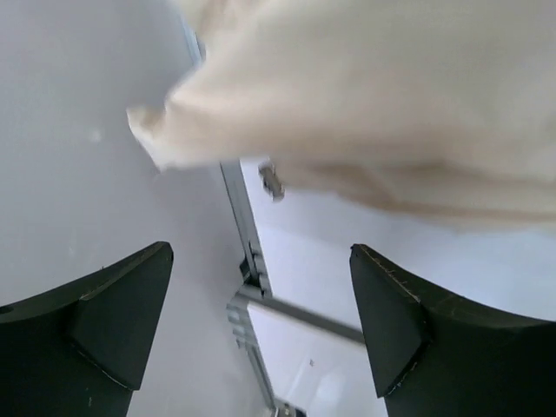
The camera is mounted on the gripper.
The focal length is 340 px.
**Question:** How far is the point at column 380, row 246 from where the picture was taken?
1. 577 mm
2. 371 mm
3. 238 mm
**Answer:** 3.

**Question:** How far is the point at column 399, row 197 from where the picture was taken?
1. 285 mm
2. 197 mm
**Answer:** 2.

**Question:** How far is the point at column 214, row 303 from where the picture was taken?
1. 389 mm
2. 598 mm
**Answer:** 1.

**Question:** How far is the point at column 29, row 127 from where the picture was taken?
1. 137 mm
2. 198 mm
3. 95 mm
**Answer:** 2.

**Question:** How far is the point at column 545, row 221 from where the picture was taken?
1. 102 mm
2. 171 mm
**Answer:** 2.

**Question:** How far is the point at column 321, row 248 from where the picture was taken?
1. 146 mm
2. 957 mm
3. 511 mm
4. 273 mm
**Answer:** 4.

